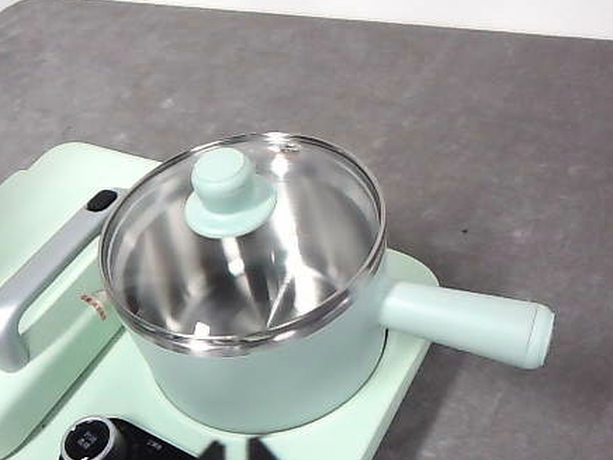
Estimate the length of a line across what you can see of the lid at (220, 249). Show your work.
Physical span ~ 15.0 cm
Edges: (107, 285), (380, 201)
Span in pixels = sqrt((380 - 107)**2 + (285 - 201)**2) = 286 px
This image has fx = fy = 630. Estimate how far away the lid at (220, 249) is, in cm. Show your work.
Distance = focal length * physical span / span in pixels = 630 * 15.0 / 286 = 33.0 cm
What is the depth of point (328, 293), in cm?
30.8
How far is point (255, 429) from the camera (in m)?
0.36
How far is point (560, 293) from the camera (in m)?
0.44
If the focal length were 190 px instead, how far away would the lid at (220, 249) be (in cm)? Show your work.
Distance = focal length * physical span / span in pixels = 190 * 15.0 / 286 = 10.0 cm
